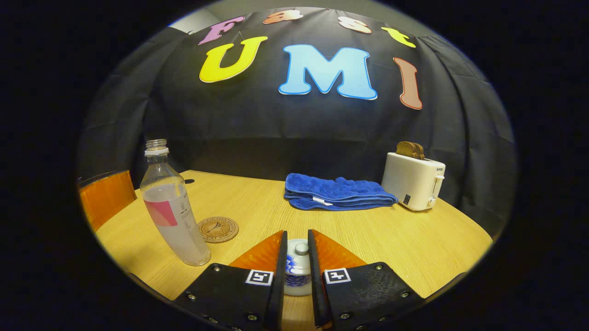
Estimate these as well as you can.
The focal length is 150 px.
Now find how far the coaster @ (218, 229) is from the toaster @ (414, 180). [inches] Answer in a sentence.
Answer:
The direct distance between the toaster @ (414, 180) and the coaster @ (218, 229) works out to 19.7 in.
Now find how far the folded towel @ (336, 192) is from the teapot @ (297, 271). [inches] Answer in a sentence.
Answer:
The direct distance between the teapot @ (297, 271) and the folded towel @ (336, 192) works out to 13.5 in.
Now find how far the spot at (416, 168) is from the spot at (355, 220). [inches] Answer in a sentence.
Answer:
The direct distance between the spot at (355, 220) and the spot at (416, 168) works out to 9.6 in.
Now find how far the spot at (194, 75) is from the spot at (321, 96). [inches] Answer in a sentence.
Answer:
The direct distance between the spot at (321, 96) and the spot at (194, 75) works out to 27.3 in.
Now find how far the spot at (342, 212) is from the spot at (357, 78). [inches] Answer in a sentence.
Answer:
The direct distance between the spot at (357, 78) and the spot at (342, 212) works out to 22.4 in.
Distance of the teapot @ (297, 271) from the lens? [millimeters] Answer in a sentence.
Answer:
From the viewpoint of this photo, the teapot @ (297, 271) is 96 mm away.
